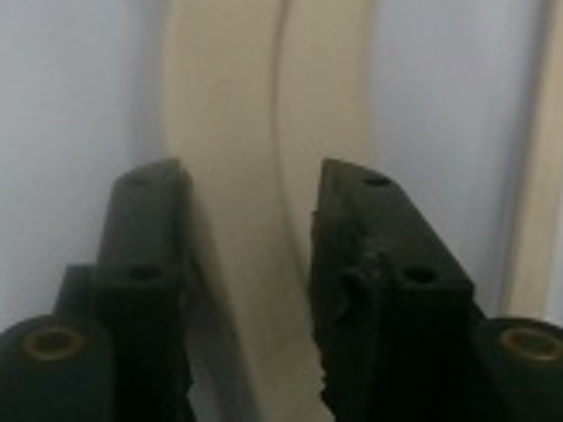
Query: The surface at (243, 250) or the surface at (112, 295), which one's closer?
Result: the surface at (112, 295)
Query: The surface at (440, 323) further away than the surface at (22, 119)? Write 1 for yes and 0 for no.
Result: 0
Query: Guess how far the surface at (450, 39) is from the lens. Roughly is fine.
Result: about 137 millimetres
